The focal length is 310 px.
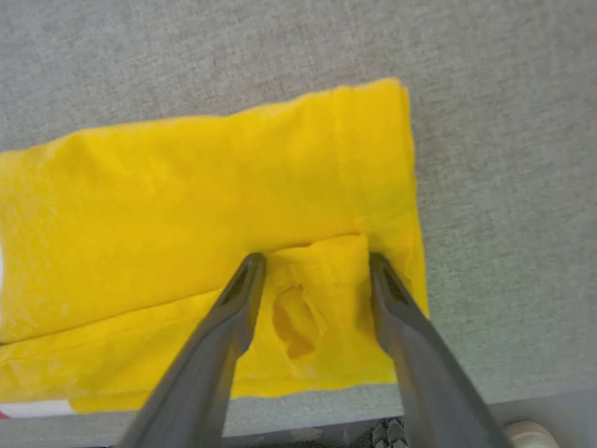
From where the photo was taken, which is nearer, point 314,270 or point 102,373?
point 314,270

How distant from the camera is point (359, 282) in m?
0.09

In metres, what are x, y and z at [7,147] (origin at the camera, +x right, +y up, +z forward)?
(-0.109, 0.029, 0.117)

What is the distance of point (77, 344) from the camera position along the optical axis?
0.11 metres

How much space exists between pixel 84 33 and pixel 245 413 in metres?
0.15

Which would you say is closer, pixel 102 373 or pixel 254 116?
pixel 254 116

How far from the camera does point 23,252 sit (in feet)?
0.36

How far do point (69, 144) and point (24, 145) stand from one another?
0.03 m

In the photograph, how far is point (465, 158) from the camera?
0.09m

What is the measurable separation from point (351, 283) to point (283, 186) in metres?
0.04

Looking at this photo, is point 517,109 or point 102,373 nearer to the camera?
point 517,109

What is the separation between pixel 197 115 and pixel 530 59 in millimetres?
104

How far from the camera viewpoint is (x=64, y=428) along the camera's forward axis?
0.14 meters

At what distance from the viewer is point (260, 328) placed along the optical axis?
100 mm

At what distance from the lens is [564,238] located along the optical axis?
3.47 inches

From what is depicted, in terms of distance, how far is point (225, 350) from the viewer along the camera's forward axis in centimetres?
7.1

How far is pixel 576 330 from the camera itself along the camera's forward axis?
91 millimetres

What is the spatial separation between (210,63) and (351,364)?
0.11 meters

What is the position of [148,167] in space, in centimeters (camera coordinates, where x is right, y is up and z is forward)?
(-4.5, 1.7, 9.5)

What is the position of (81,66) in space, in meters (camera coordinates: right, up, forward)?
(-0.076, 0.055, 0.108)

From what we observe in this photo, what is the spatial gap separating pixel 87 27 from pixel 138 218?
0.07m
